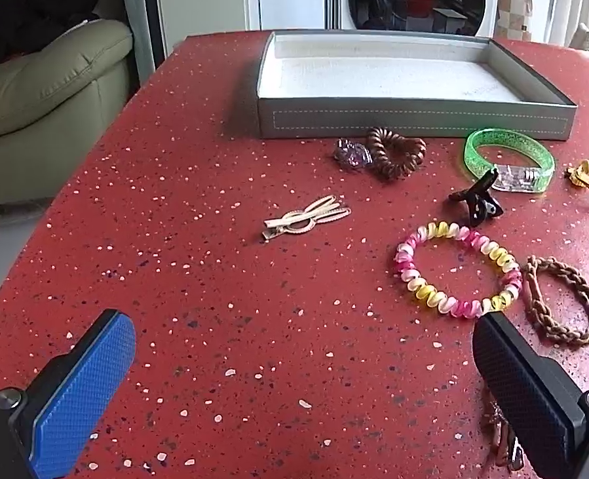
How much further from the camera does the point at 111,21 appear to be than the point at 206,53? No need to be exact. Use a full sentence.
Subtracting the depth of the point at 206,53 from that of the point at 111,21 gives 463 millimeters.
the depth at the point at 196,270? No need to be exact. Use a full sentence.
The depth of the point at 196,270 is 222 millimeters.
Estimate how far from the lens the point at 374,352 is. No need to be exact. Use a full sentence.
The point at 374,352 lies at roughly 179 millimeters from the camera.
Give the depth of the point at 287,95 relative to the camera. No need to be exact. Use a full sentence.
The point at 287,95 is at a depth of 378 millimeters.
Which is further into the scene, the point at 566,280 or the point at 297,2? Use a full sentence.
Of the point at 566,280 and the point at 297,2, the one with the larger depth is the point at 297,2.
What is the direct line distance between the point at 297,2 and the point at 374,352? No need to be exact. Use a full sentence.
The point at 297,2 and the point at 374,352 sit about 1365 millimeters from each other.
